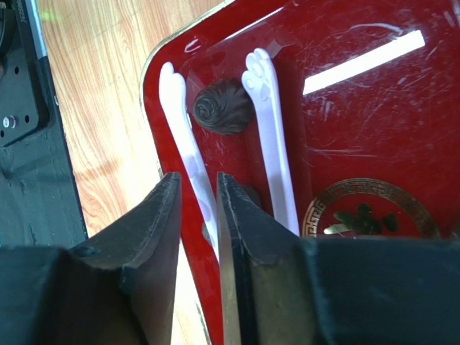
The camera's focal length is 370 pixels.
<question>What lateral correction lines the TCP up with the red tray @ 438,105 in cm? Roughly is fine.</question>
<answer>9 cm to the right, roughly.</answer>
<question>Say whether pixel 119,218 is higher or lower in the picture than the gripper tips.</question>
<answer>Pixel 119,218 is lower in the picture.</answer>
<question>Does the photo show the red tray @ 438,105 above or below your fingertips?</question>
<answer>The red tray @ 438,105 appears above the fingertips in the photo.</answer>
